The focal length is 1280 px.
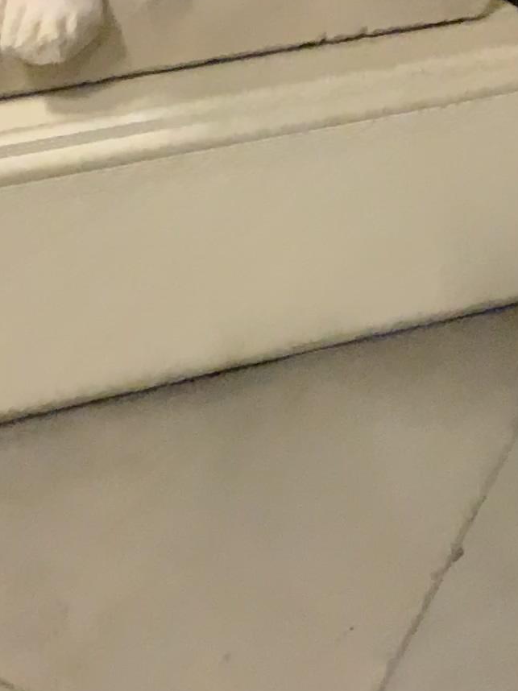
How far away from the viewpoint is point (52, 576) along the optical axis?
1827 millimetres

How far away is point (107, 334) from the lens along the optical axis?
6.88ft

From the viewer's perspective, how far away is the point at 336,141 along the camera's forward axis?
80.3 inches

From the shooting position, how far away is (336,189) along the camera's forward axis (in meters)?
2.09

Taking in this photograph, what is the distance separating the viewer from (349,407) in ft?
6.91

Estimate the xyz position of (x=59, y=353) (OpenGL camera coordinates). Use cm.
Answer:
(-32, -1, -209)

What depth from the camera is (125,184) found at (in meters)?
1.97

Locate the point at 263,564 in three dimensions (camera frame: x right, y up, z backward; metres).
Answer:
(0.01, -0.30, -1.83)

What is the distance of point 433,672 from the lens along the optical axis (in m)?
1.64

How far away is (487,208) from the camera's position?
2196 millimetres

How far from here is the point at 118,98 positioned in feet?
6.42
